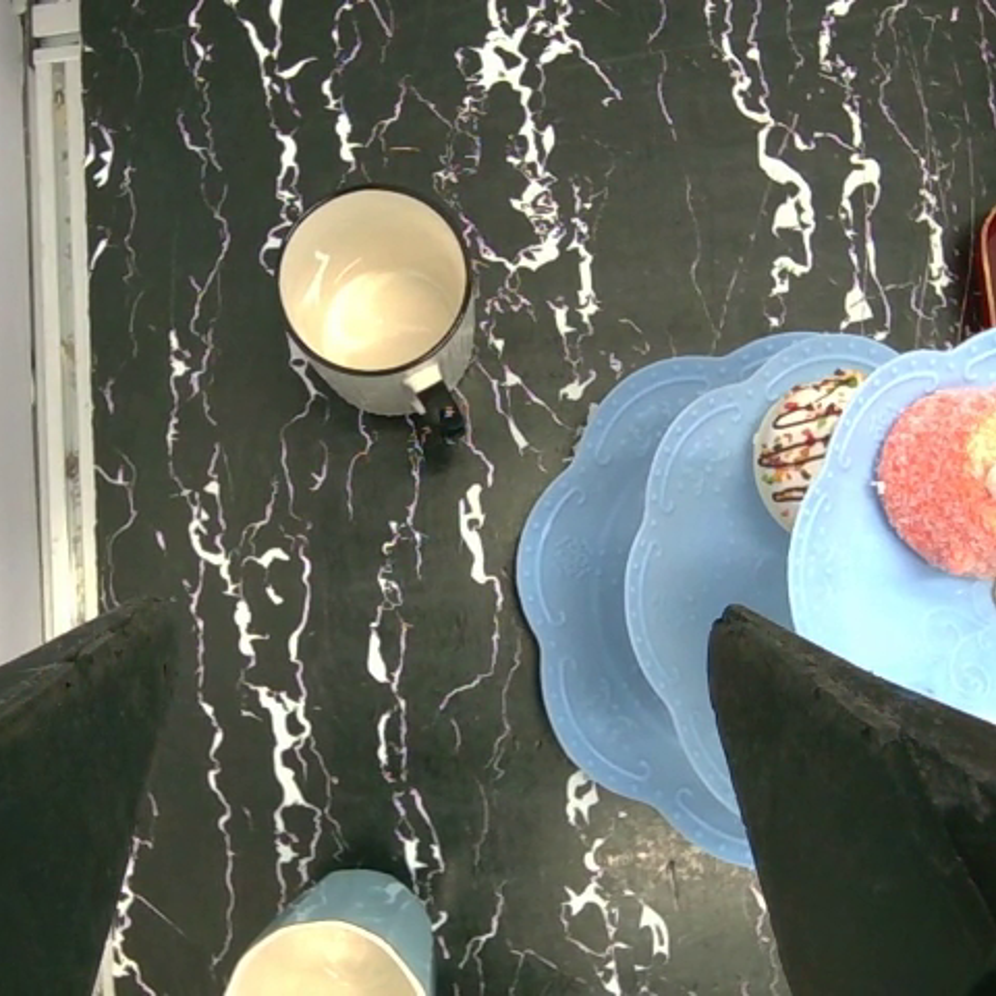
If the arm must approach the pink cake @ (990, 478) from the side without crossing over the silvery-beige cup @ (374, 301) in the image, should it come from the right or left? right
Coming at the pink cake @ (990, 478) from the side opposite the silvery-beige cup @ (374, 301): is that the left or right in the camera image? right
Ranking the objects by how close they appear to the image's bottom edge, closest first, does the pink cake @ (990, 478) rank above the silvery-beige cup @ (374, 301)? yes
